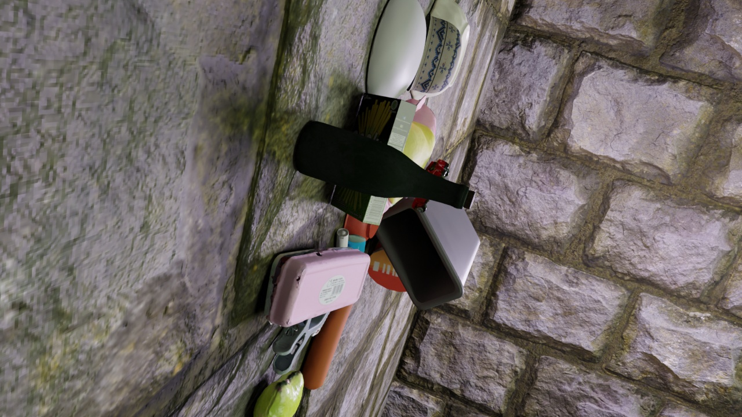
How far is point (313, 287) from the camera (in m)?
0.612
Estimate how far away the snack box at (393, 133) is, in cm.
64.8
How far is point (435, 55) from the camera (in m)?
0.766
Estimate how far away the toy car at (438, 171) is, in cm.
82.1
